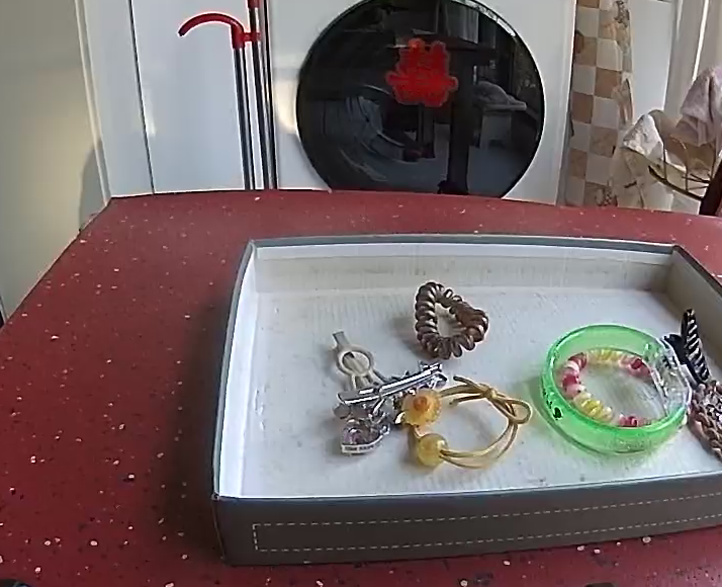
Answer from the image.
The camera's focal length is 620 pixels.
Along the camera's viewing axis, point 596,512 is 8.3 in out.
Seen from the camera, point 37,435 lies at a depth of 10.7 in.
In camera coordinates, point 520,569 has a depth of 8.3 in.
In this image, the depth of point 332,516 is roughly 7.8 in.
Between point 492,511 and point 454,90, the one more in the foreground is point 492,511.
